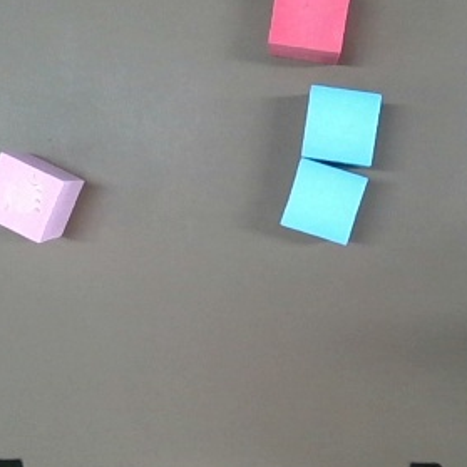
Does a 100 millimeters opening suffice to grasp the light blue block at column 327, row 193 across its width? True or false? True
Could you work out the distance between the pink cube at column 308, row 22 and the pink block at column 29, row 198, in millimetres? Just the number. 283
